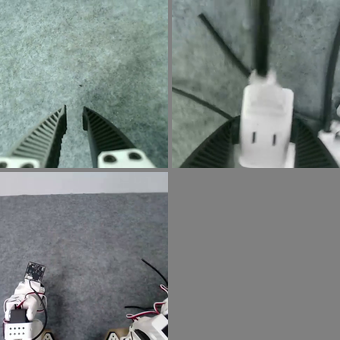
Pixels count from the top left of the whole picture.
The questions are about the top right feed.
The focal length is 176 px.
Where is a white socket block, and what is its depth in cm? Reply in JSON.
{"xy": [265, 113], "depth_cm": 10.9}
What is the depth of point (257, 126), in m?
0.110
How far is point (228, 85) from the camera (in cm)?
13.7
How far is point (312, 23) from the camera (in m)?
0.130
